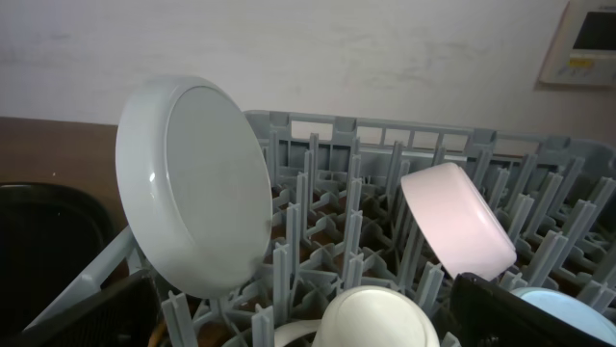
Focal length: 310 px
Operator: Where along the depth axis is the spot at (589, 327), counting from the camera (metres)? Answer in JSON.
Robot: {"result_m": 0.157}
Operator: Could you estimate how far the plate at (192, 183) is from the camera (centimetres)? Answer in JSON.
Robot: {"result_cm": 21.5}
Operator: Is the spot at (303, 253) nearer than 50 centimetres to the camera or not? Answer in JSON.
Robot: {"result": true}
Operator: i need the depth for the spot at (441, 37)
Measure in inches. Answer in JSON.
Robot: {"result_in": 20.6}
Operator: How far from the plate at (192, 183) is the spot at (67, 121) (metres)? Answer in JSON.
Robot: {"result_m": 0.638}
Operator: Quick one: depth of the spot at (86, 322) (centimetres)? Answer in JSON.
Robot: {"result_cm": 6.4}
